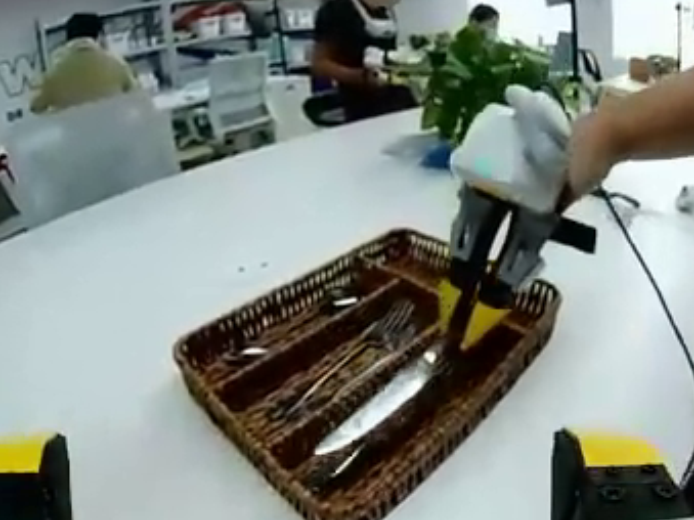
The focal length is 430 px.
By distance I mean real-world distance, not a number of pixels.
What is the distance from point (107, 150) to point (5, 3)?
4.44 m

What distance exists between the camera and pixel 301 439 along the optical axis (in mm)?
327

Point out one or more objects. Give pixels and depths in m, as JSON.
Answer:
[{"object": "white table", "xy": [111, 285], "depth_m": 0.601}, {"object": "brown wicker tray", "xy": [213, 353], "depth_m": 0.440}, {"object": "green plant", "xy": [480, 68], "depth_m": 0.750}]

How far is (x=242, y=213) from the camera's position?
81.0 cm

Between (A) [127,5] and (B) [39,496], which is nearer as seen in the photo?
(B) [39,496]

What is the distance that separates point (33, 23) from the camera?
10.868 ft

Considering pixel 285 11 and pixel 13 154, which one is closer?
pixel 13 154

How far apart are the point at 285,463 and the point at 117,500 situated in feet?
0.50

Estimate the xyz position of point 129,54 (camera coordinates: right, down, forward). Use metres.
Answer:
(-2.439, -2.398, 4.118)

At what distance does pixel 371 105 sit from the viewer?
170.0cm

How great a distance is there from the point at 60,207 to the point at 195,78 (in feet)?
14.17

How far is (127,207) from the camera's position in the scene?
905 millimetres

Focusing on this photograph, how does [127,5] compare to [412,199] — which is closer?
[412,199]

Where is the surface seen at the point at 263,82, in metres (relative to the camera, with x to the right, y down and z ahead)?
(-0.543, -1.195, 2.702)

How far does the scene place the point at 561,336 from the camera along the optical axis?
1.480 feet

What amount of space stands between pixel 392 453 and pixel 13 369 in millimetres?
474

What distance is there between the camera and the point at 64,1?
134.12 inches

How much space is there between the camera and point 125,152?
3.434 ft
